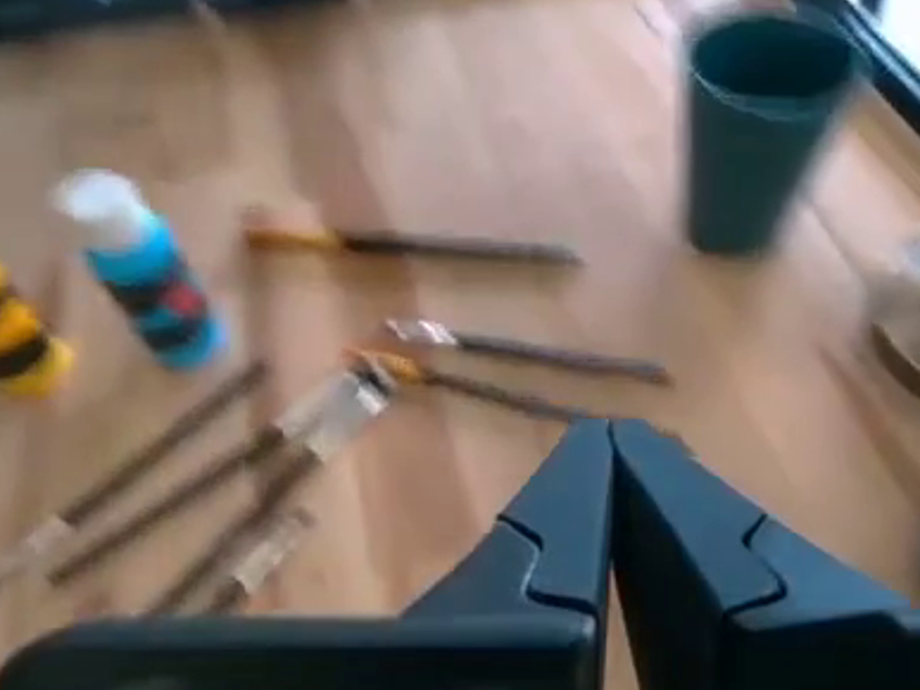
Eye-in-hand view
Query: Quick question, how long is the white cap at <98, 198>?
Result: It measures roughly 3.7 centimeters.
Query: is the white cap at <98, 198> over 1 centimeter wide
True or false?
Result: True.
Query: Tell me the distance from the viewpoint to the white cap at <98, 198>.
Result: 29.8 centimeters from the camera.
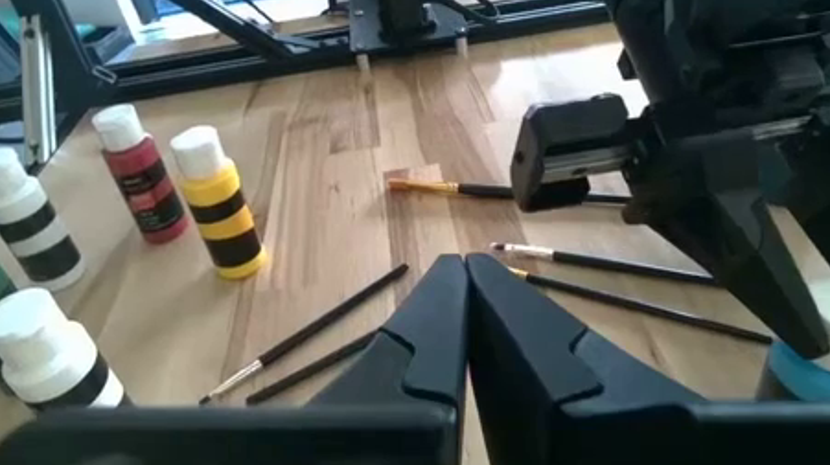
Query: Tell me the distance from the viewpoint to the yellow bottle.
Result: 34.8 centimeters from the camera.
